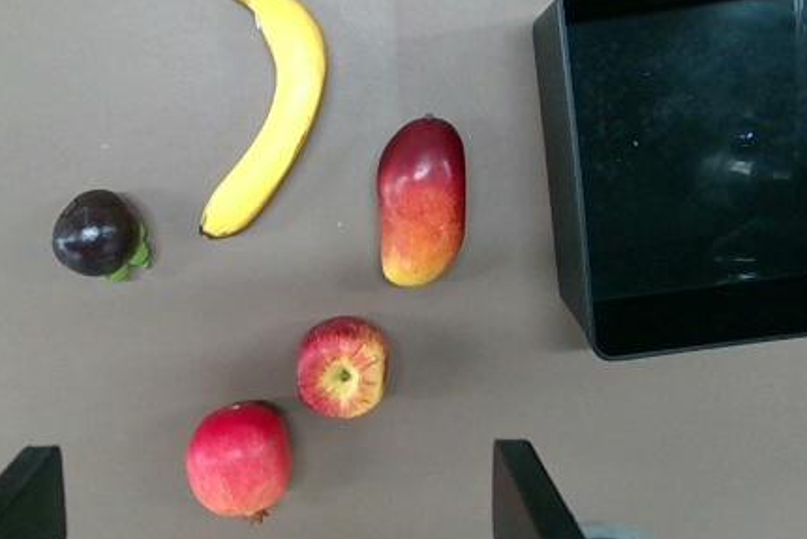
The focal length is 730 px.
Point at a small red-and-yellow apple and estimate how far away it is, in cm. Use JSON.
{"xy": [342, 350], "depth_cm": 50.9}
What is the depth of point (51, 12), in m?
0.547
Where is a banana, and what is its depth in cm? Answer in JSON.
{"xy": [291, 34], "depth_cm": 51.6}
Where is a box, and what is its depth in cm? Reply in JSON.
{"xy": [732, 102], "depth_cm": 54.1}
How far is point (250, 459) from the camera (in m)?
0.515
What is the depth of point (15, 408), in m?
0.580
